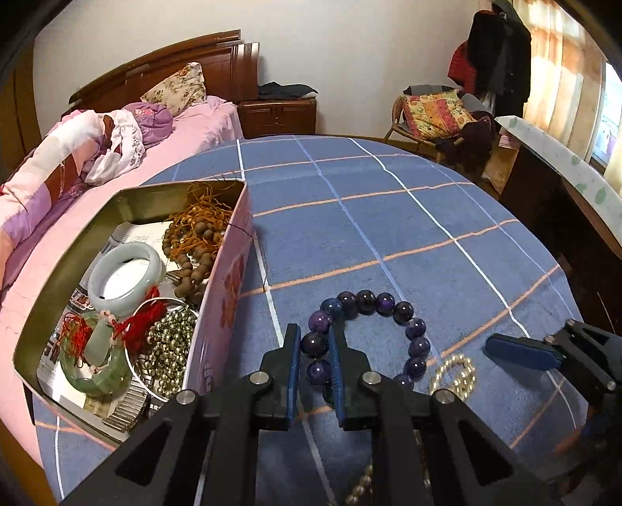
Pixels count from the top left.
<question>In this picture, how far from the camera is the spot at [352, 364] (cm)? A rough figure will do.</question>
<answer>approximately 8 cm</answer>
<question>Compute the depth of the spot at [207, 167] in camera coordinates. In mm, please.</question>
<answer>approximately 288 mm</answer>
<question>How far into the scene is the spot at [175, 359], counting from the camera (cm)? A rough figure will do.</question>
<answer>approximately 11 cm</answer>
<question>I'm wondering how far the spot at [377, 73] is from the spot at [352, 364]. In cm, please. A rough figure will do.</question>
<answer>approximately 222 cm</answer>
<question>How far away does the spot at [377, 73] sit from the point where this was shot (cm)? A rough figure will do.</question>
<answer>approximately 157 cm</answer>
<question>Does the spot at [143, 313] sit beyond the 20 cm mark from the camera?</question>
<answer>no</answer>
